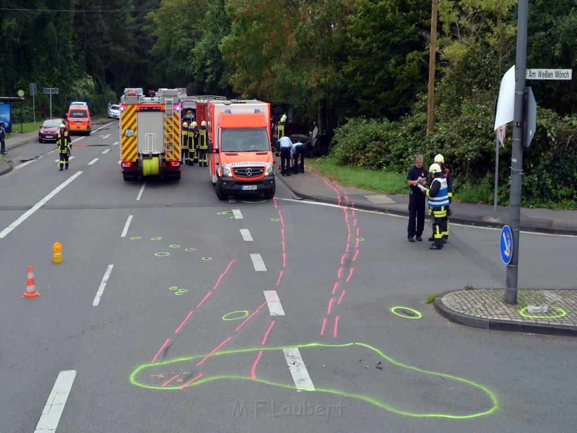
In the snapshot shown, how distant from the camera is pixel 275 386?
23.7 ft

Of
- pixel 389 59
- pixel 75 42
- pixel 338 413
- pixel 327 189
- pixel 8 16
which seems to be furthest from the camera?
pixel 75 42

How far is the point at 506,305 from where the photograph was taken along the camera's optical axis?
9648 millimetres

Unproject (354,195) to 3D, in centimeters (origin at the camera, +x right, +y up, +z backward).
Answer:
(206, 66, -2083)

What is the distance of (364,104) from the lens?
3250 cm

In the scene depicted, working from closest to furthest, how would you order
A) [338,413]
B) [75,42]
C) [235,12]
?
[338,413]
[235,12]
[75,42]

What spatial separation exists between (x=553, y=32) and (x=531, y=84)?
2718mm

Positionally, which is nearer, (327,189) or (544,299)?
(544,299)

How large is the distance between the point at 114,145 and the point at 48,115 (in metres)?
26.9

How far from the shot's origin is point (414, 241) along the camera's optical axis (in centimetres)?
1492

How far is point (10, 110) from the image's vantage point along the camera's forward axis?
45.2 meters

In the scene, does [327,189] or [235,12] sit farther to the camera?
[235,12]

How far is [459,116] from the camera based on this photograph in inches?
904

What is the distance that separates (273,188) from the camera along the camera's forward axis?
794 inches

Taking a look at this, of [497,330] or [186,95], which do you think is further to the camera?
[186,95]

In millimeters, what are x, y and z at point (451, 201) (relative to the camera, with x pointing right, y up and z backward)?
(4794, 439, -19484)

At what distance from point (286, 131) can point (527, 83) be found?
1272cm

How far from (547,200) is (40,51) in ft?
187

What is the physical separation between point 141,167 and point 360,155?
8555mm

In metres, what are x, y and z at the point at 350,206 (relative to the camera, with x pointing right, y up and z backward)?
(1.80, 0.29, -19.39)

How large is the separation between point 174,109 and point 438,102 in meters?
10.9

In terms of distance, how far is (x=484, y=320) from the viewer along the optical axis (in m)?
9.07

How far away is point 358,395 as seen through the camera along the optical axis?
7.03 m
